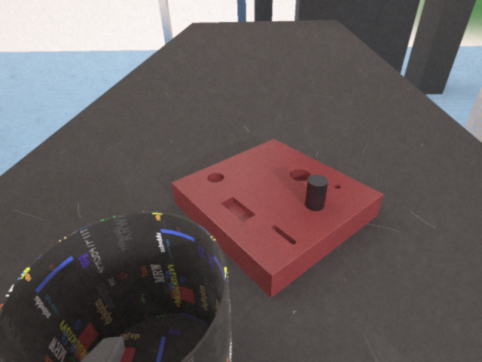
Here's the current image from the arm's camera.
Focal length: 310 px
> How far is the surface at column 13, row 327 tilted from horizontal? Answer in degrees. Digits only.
90
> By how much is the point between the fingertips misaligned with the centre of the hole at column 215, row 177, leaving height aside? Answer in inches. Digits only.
8.0
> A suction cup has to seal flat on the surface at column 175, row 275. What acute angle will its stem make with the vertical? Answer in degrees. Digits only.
88
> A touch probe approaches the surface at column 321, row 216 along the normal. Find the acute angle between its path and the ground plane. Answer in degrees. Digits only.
90
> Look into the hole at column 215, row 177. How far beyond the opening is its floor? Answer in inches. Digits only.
0.2
